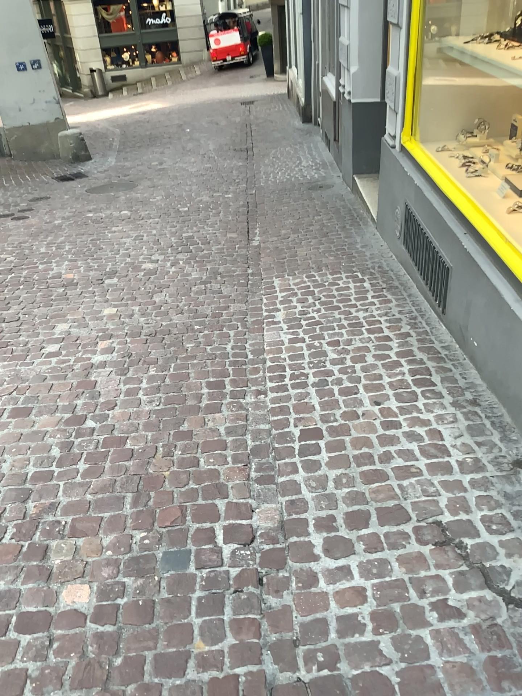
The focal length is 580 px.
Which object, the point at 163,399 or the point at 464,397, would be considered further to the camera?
the point at 163,399

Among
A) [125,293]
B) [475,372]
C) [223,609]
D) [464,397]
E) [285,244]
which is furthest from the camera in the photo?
[285,244]

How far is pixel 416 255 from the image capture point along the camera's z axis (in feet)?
12.4

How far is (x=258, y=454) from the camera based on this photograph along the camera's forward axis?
244 centimetres

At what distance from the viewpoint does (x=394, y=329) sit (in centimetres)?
334

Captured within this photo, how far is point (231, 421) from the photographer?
2.68 m

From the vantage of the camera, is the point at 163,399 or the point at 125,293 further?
the point at 125,293

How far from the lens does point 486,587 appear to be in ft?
5.63

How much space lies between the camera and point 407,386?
2.77 meters

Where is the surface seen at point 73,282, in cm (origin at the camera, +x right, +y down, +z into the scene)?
(-146, -45, 453)

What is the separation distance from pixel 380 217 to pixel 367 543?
10.8ft

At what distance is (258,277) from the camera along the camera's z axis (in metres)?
4.35

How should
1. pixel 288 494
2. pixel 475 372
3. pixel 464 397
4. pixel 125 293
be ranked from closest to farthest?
pixel 288 494 < pixel 464 397 < pixel 475 372 < pixel 125 293

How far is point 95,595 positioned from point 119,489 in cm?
50

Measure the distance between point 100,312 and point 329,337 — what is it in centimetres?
163

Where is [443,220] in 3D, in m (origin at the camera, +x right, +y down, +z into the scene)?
(1.00, -0.66, 3.15)

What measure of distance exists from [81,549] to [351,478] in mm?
1015

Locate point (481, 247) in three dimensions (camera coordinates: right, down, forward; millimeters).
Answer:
(1035, -435, 2701)

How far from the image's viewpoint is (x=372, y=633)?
1632 millimetres

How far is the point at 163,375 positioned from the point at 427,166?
2.10 meters

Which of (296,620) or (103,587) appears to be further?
(103,587)

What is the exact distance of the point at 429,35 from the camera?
3.87 m

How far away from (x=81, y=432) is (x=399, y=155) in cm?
290
